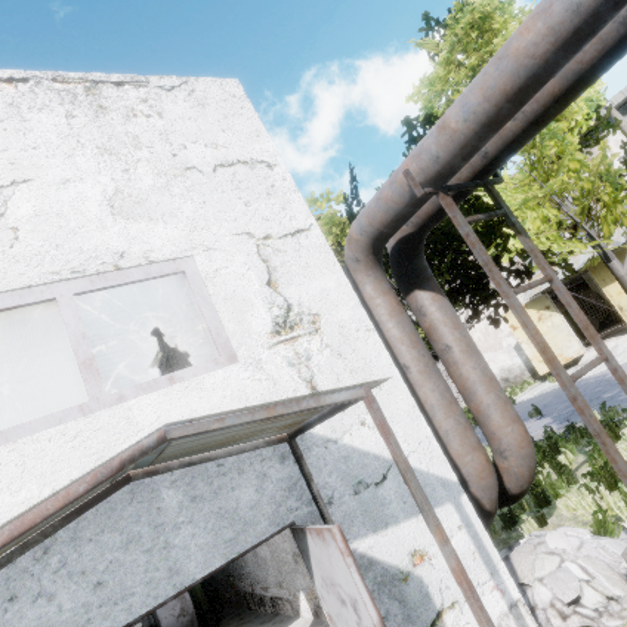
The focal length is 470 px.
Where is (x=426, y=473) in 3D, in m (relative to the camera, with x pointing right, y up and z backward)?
(1.24, -1.74, -5.35)

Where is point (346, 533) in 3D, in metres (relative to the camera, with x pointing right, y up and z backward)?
(0.31, -2.07, -4.65)

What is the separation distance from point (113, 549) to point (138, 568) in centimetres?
25

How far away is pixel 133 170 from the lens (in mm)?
5358

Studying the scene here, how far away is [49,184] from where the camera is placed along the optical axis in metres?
4.82

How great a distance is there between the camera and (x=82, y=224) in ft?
15.7

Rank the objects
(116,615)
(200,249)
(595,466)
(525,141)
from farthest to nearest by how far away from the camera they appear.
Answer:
(595,466)
(525,141)
(200,249)
(116,615)

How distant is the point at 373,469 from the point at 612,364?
3126mm

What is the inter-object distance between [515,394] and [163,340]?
21.0 metres

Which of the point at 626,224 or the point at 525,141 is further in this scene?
the point at 626,224

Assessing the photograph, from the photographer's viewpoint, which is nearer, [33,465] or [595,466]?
[33,465]

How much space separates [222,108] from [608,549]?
24.3 feet

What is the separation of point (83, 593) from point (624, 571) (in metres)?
5.57

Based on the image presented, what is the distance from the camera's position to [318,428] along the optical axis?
16.4 ft

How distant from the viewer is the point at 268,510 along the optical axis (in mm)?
4412

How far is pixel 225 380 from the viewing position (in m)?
4.76

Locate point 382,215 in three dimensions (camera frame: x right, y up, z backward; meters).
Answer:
(0.91, 1.33, -6.25)

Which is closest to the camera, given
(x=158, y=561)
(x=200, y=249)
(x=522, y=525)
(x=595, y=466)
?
(x=158, y=561)

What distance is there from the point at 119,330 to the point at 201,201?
6425mm

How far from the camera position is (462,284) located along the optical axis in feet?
41.4

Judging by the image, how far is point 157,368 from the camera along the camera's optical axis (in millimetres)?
13108

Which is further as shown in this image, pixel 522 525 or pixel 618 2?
pixel 522 525

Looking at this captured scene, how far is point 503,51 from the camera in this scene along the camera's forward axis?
4.46 meters
